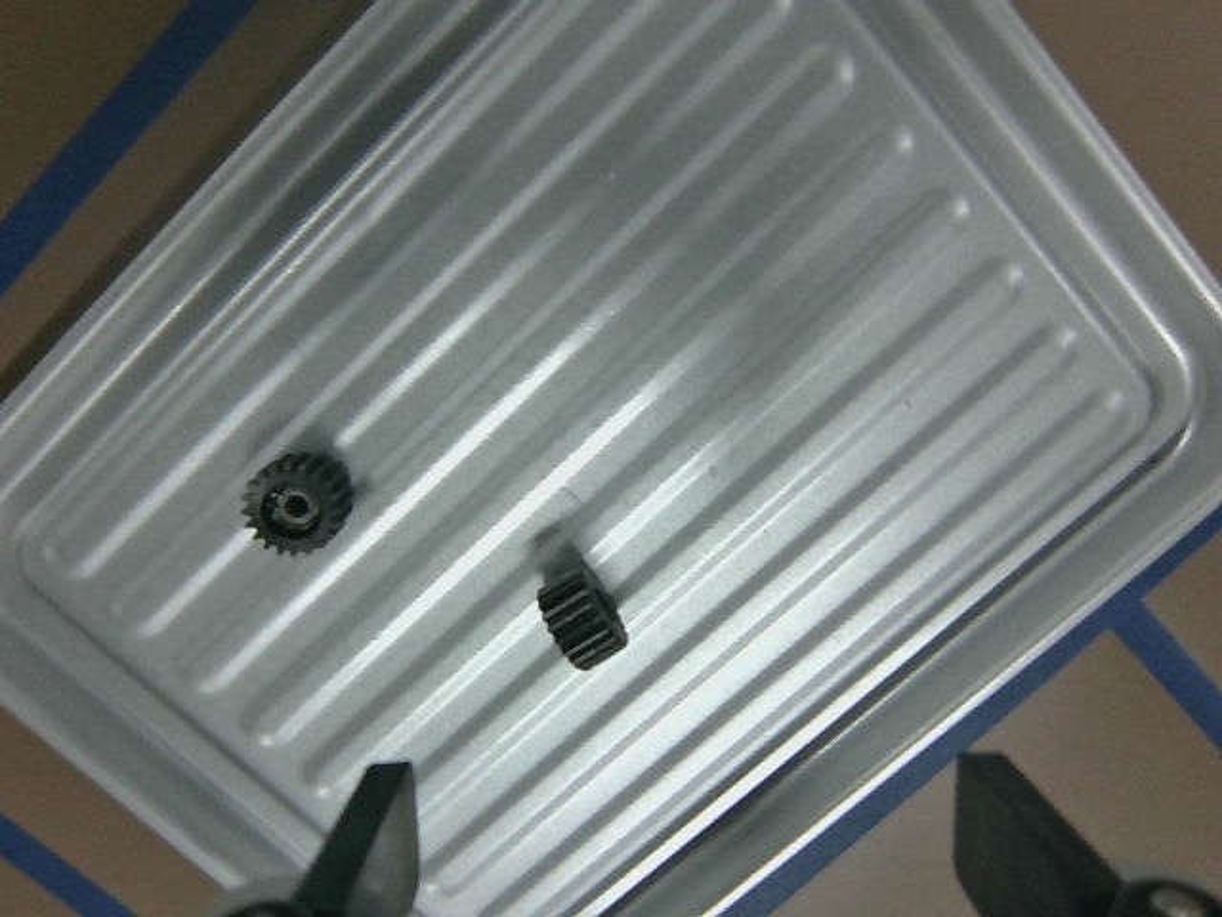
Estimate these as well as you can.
viewer distance to the ribbed metal tray = 20 centimeters
required jaw opening for the small black toothed gear at (298, 497) = 2 centimeters
sensor-to-small black toothed gear at (298, 497) distance = 20 centimeters
distance between the small black toothed gear at (298, 497) and the ribbed metal tray at (791, 300) = 12 centimeters
